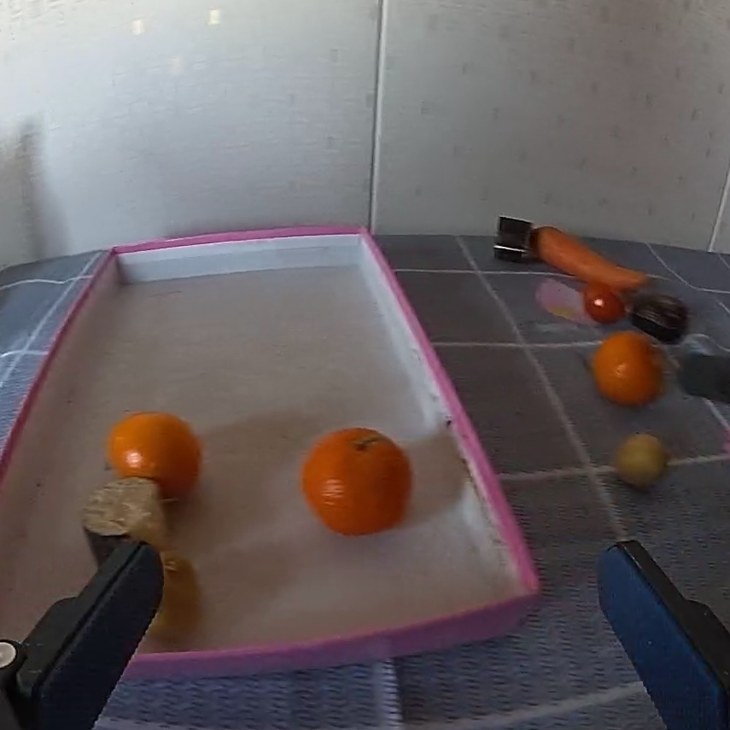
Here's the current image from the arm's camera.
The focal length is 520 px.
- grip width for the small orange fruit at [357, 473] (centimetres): 4
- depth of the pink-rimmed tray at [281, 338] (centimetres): 30
